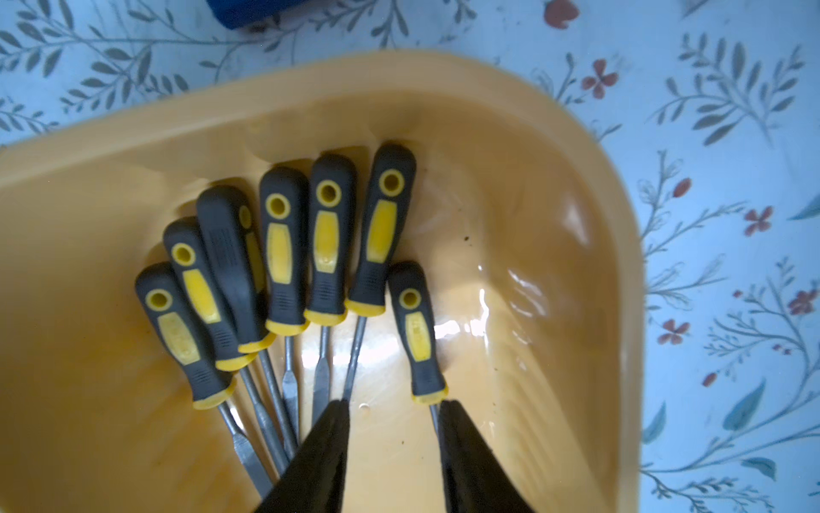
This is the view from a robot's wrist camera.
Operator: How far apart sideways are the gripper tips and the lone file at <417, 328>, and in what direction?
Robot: Around 7 mm to the right.
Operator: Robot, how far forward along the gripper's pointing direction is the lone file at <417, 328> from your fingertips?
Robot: Estimated 27 mm.
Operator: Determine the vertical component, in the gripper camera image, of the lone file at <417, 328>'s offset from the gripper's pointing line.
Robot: Estimate: 11 mm up.
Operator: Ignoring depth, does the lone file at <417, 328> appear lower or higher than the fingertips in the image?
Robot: In the image, the lone file at <417, 328> appears higher than the fingertips.
